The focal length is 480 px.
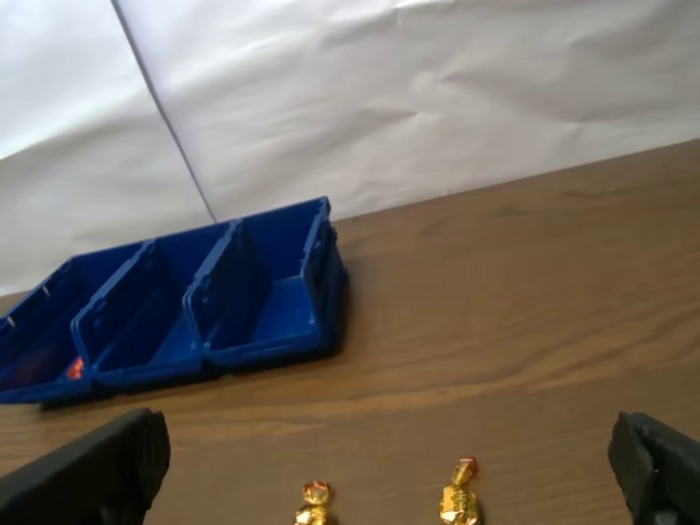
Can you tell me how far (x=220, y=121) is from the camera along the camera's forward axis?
22.40 inches

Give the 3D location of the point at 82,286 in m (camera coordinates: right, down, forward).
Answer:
(-0.282, 0.026, 0.532)

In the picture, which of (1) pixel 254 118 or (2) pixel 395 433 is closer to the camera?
(2) pixel 395 433

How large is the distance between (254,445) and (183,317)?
22.3 centimetres

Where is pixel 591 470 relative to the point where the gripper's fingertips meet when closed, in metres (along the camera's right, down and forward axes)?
(0.119, 0.080, 0.144)

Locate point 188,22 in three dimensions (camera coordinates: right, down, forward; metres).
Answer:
(-0.168, -0.253, 0.520)

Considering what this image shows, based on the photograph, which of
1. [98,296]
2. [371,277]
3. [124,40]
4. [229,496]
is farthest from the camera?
[124,40]

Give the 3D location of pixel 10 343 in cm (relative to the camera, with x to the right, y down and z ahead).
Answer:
(-29.5, 7.1, 44.4)

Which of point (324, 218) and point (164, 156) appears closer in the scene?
point (324, 218)

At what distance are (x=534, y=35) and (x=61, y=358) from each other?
0.584 m

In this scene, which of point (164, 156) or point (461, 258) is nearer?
point (461, 258)

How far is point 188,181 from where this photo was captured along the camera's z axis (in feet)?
1.999

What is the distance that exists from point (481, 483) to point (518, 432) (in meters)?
0.040

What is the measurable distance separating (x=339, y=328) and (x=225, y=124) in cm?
29.8

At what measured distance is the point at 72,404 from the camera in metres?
0.446

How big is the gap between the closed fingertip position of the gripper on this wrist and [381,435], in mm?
225

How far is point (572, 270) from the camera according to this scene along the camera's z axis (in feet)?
1.294

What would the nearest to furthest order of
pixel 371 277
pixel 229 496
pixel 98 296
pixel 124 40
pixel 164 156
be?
pixel 229 496 → pixel 98 296 → pixel 371 277 → pixel 124 40 → pixel 164 156

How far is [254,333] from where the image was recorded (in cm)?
45.1

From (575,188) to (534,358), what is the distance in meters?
0.276

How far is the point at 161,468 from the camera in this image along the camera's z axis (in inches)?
3.91

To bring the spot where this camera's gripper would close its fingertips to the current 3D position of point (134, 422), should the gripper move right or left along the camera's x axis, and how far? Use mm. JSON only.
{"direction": "left", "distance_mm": 48}

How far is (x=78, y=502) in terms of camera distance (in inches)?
2.94

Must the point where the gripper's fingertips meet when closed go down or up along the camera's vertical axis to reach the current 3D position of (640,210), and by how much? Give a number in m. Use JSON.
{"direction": "up", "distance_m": 0.082}

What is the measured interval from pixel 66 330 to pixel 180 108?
267mm

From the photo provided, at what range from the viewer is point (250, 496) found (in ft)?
0.983

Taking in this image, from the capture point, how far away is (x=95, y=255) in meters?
0.534
